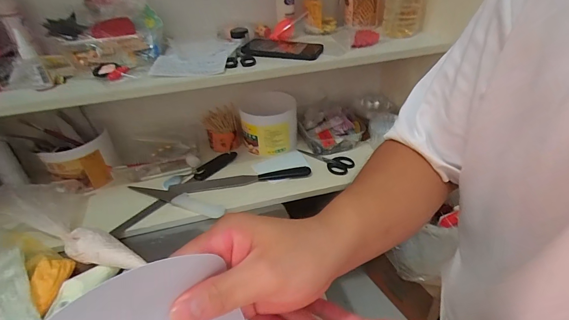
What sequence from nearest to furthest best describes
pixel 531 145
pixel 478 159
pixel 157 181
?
pixel 531 145 < pixel 478 159 < pixel 157 181

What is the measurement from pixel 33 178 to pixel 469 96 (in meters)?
0.876

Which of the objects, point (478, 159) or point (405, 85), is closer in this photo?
point (478, 159)

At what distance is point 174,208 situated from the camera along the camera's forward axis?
2.131ft

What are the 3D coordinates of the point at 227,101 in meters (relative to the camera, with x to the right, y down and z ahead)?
(-0.146, -0.150, 0.810)

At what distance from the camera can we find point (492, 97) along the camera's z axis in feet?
0.756

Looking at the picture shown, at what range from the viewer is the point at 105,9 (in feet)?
1.937

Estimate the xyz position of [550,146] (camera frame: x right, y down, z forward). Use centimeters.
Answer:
(16.2, -0.8, 19.2)

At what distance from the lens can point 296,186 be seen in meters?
0.699

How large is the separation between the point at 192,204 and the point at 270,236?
0.501 metres

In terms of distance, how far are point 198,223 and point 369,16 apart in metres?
0.604

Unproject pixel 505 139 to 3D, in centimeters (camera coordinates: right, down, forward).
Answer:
(16.1, -1.5, 23.0)

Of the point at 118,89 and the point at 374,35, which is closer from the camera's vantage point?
the point at 118,89

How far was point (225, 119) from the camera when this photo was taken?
837 mm

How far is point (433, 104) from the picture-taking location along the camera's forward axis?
0.956 ft

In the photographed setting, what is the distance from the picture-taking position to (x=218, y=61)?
1.933 ft

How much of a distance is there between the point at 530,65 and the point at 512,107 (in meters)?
0.030

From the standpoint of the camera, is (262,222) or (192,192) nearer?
(262,222)

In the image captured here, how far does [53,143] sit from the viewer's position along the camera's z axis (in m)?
0.709

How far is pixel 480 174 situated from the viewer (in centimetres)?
27.1

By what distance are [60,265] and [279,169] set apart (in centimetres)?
44.5

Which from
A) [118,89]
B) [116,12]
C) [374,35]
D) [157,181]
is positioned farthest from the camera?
[157,181]
